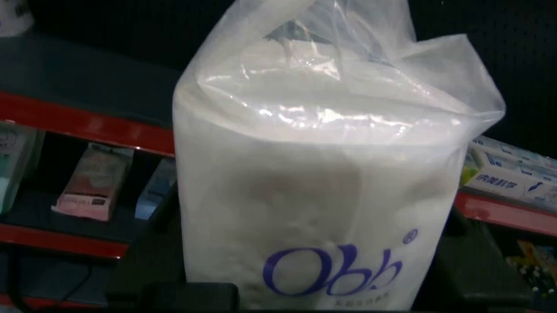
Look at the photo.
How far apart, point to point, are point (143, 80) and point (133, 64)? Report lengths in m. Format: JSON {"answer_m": 0.046}
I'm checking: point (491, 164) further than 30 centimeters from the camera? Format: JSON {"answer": true}
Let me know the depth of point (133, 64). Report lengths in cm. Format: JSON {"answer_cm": 46.4}
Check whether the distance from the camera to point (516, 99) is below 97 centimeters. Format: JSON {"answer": true}
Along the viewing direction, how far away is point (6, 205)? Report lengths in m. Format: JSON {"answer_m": 0.636}
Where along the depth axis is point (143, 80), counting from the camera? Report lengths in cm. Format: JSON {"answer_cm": 44.4}
